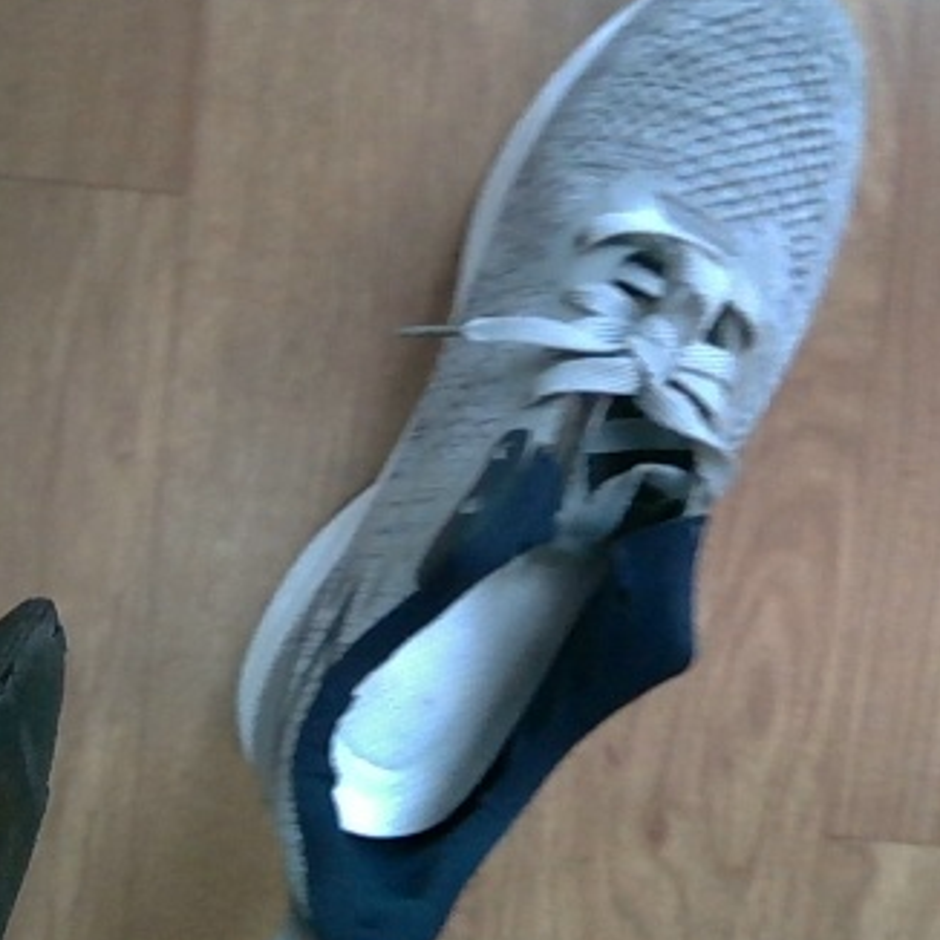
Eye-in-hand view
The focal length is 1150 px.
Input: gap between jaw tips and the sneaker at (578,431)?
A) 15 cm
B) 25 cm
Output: A)
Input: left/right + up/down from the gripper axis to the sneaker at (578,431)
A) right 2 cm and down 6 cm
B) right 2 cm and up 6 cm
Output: A)
